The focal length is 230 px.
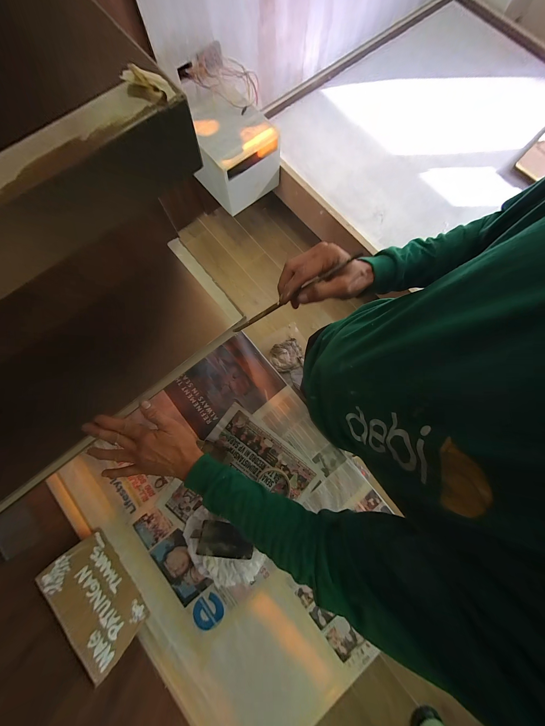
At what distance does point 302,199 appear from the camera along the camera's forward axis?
130.0 centimetres

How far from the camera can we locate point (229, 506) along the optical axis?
0.35m

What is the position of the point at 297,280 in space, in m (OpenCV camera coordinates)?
(0.032, -0.108, 0.297)

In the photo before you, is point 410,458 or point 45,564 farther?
point 45,564

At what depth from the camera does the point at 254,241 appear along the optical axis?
1630 mm

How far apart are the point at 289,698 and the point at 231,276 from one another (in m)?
1.73

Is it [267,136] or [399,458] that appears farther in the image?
[267,136]

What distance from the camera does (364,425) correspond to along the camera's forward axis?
0.38m

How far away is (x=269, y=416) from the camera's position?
0.61 m

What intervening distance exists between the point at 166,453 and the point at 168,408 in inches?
10.19

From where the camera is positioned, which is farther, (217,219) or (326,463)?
(217,219)

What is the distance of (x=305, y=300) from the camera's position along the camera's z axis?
0.31 m

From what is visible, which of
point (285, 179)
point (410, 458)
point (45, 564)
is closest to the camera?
point (410, 458)

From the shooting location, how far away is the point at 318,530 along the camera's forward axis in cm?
31.6

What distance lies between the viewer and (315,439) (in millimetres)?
601

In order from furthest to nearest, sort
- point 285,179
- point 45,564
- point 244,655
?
point 285,179
point 244,655
point 45,564

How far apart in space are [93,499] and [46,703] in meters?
0.31

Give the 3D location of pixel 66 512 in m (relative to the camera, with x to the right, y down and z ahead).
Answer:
(-0.492, 0.357, 0.548)

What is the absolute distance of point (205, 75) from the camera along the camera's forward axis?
3.337 feet

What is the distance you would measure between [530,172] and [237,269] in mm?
1869

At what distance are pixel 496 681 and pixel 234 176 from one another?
1.56 meters

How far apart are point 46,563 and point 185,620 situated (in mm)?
329

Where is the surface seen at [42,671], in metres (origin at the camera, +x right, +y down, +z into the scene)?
(-0.378, 0.508, 0.377)
